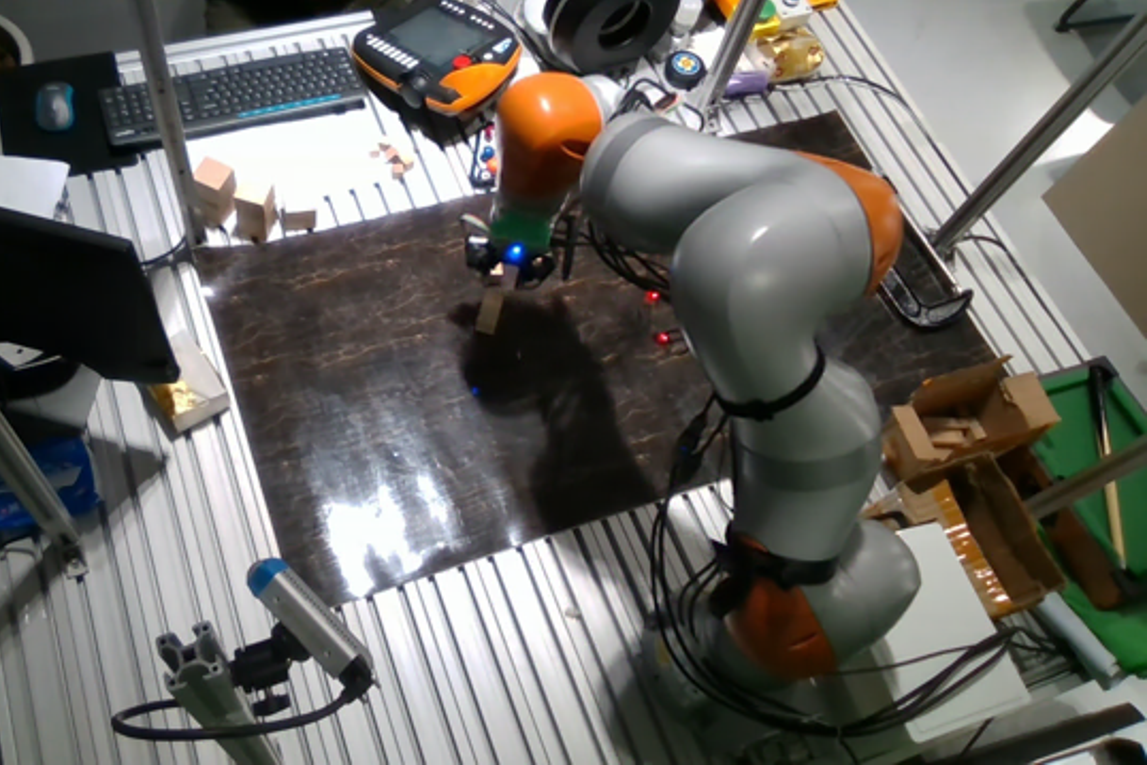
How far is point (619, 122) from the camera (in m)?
1.00
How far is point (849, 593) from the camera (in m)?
0.95
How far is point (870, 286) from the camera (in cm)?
84.9
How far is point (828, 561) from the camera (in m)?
0.92
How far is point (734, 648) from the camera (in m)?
0.98
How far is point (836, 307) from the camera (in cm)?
84.0
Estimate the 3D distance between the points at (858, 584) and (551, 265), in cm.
64.2
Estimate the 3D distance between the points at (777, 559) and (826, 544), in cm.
4.7
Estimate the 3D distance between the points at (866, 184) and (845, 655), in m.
0.46
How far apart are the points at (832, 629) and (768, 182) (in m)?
0.43
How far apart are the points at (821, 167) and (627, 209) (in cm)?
18.6
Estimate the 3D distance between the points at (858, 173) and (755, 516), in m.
0.33
